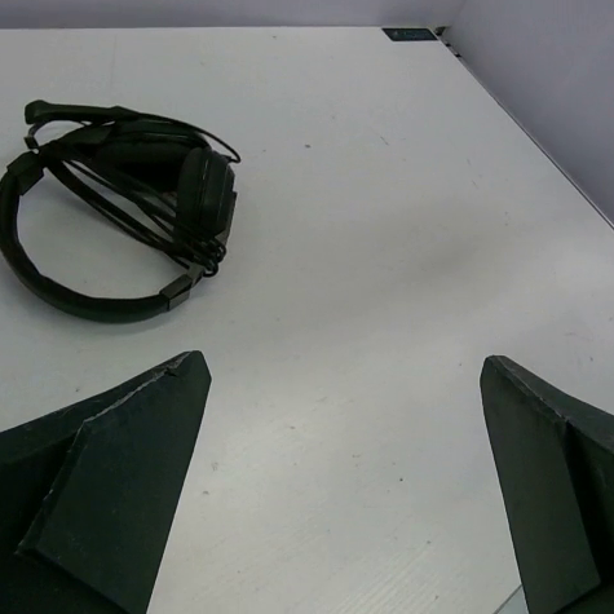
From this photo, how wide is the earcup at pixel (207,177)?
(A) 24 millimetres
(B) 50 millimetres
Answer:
(B) 50 millimetres
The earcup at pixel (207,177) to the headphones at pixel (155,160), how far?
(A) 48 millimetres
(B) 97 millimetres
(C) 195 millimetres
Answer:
(A) 48 millimetres
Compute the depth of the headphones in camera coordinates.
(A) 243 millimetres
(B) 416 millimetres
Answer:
(B) 416 millimetres
